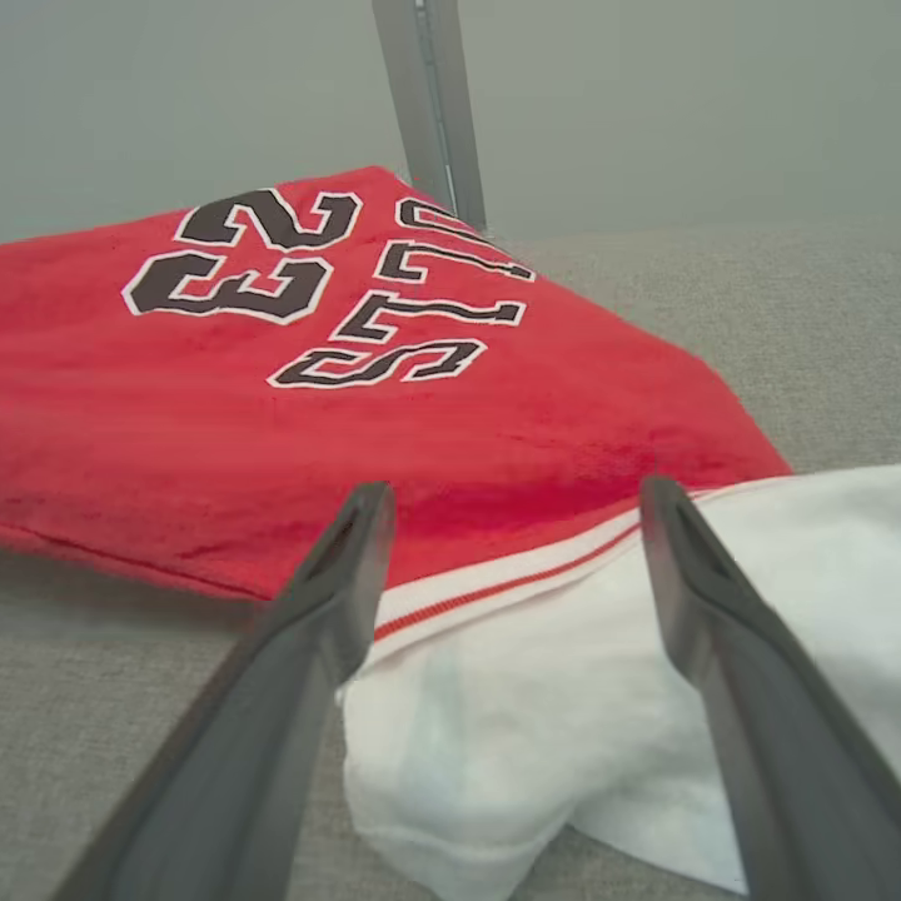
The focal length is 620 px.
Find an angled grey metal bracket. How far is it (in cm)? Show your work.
Location: (429, 95)
Endpoints: (396, 119), (471, 108)
Size in pixels = sqrt((471 - 396)^2 + (119 - 108)^2) = 76 px
Physical size: about 6.6 cm
Depth = focal length * physical size / size in pixels = 620 * 6.6 / 76 = 53.8 cm
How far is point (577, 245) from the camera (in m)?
0.32
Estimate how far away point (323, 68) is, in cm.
51.2
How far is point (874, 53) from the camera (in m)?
0.47
